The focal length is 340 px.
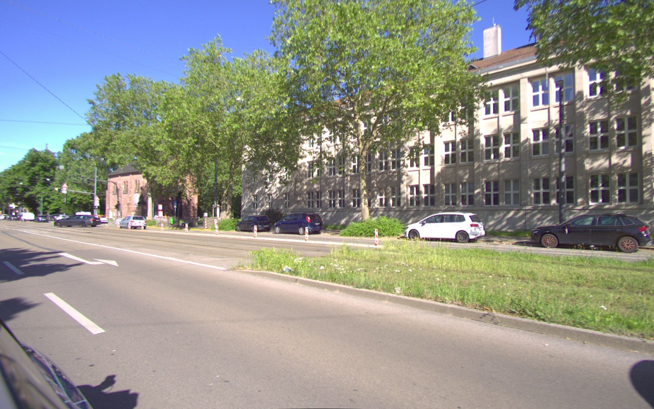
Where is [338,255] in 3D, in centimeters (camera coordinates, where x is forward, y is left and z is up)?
(1026, -49, -152)

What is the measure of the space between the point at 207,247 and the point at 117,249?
133 inches

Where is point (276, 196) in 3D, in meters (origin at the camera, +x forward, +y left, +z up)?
(43.28, 5.77, 0.79)

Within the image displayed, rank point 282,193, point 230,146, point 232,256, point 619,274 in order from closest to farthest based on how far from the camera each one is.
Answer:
point 619,274 < point 232,256 < point 230,146 < point 282,193

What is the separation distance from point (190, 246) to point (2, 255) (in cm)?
600

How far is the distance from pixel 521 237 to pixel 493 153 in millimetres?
9336

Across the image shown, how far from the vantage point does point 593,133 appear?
22687 millimetres

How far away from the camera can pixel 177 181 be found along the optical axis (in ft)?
175

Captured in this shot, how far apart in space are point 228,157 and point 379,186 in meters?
14.8

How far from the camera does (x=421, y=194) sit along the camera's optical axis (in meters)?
36.8

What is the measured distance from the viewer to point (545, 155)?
956 inches

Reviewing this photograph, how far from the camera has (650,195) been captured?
20.4 metres

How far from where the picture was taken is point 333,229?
30263 mm

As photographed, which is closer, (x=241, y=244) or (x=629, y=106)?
(x=241, y=244)

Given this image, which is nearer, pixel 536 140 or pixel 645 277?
pixel 645 277

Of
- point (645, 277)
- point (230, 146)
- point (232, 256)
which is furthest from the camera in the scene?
point (230, 146)

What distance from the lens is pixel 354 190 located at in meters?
37.0

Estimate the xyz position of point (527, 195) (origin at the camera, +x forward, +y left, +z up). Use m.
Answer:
(24.71, -14.98, 0.58)

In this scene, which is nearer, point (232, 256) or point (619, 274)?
point (619, 274)

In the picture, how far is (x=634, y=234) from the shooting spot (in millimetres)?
13365

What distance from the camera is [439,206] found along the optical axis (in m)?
29.0

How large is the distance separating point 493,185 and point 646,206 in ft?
28.9

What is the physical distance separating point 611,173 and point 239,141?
28.3m
